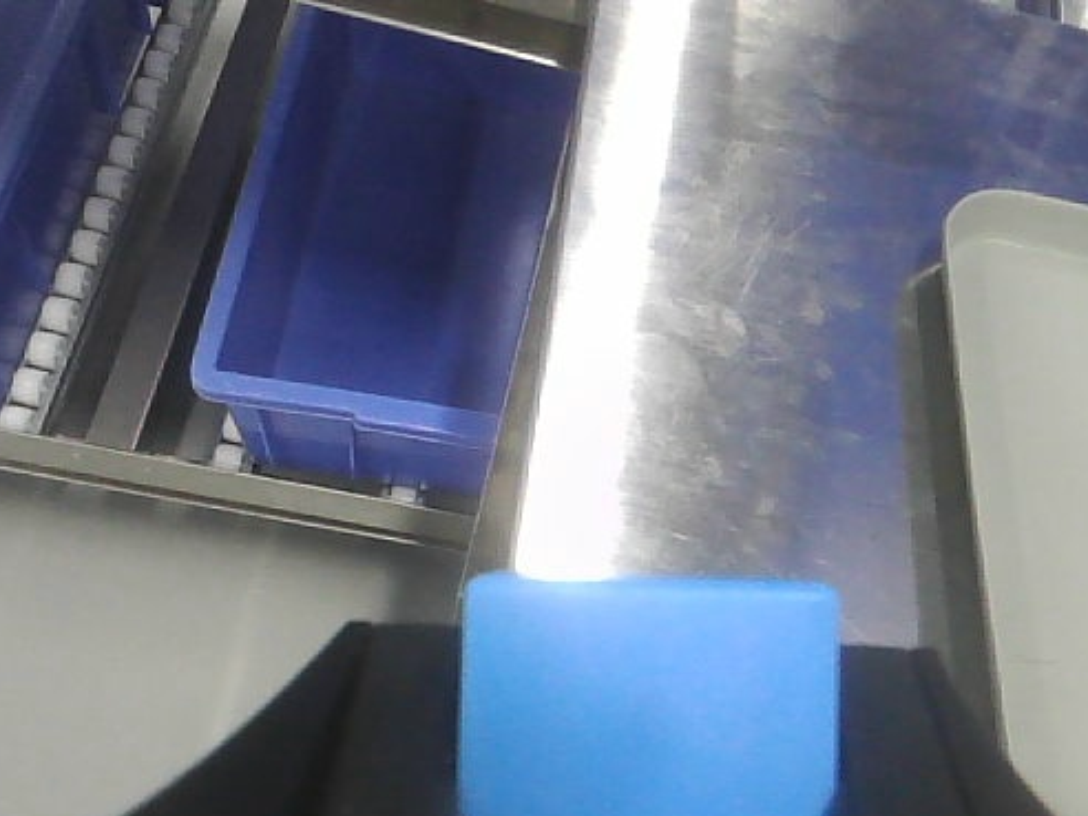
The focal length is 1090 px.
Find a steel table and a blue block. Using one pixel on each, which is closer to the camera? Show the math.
Steel table: pixel (750, 244), depth ≈ 37.8 cm
Blue block: pixel (651, 775), depth ≈ 9.7 cm
Compare the depths: 9.7 < 37.8
Closer to the camera: blue block
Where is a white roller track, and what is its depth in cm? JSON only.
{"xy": [82, 268], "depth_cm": 95.6}
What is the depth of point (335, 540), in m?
1.17
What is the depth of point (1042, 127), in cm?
44.4
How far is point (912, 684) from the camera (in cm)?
10.9
